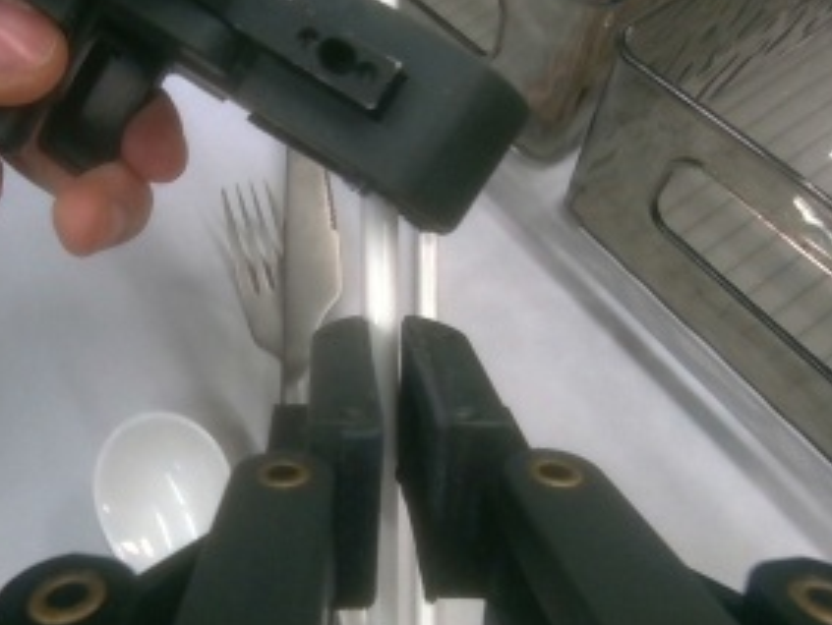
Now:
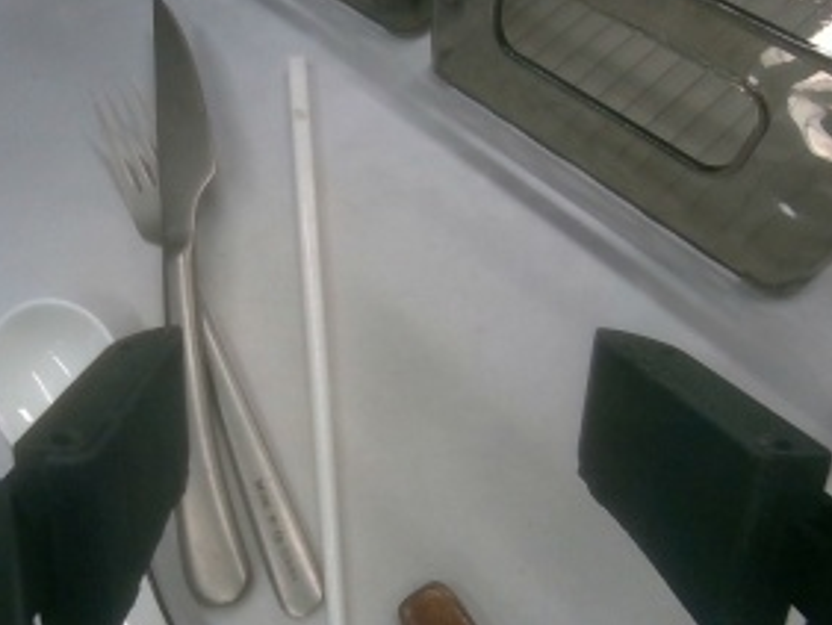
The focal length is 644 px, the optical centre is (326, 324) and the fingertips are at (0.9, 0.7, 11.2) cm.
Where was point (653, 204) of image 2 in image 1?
[779, 396]
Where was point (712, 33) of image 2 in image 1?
out of view
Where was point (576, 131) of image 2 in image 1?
[707, 303]
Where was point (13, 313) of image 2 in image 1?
[128, 426]
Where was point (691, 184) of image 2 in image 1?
[824, 387]
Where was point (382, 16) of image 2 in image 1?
[519, 139]
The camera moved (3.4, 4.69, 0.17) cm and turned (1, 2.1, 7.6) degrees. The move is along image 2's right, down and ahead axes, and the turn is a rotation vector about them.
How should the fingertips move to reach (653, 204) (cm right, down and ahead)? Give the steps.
Match in image 1: (779, 396)
Lens distortion: small
Corrected for the turn = (779, 396) rotated by (-1, -2.1, -7.6) degrees = (751, 348)
Parallax in y = 348 - 204 = 144 px
Pixels from centre = 348 - 324 = 24 px
Depth = (focal length * move down - pixels from centre * move ahead) / parallax = (644 * 4.69 - 24 * 0.17) / 144 = (3020.36 - 4.08) / 144 = 3016.28 / 144 = 20.9 cm
Right of the camera = (x - centre x) * depth / focal length = (653 - 326) * 20.9 / 644 = 10.6 cm
Down from the camera = (y - centre y) * depth / focal length = (204 - 324) * 20.9 / 644 = -3.9 cm
From the fingertips = (right, down, depth) - fingertips = (10.6, -3.9, 20.9) - (0.9, 0.7, 11.2) = (9.7, -4.6, 9.7) cm
Between the fingers? no
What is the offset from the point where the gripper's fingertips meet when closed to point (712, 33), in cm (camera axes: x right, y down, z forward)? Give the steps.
Match in image 1: out of view, so can't triangulate
Estimated depth: about 14.9 cm
Right of the camera = (x - centre x) * depth / focal length = (712 - 326) * 14.9 / 644 = 8.9 cm
Down from the camera = (y - centre y) * depth / focal length = (33 - 324) * 14.9 / 644 = -6.7 cm
From the fingertips = (right, down, depth) - fingertips = (8.9, -6.7, 14.9) - (0.9, 0.7, 11.2) = (8.0, -7.4, 3.7) cm
Between the fingers? no
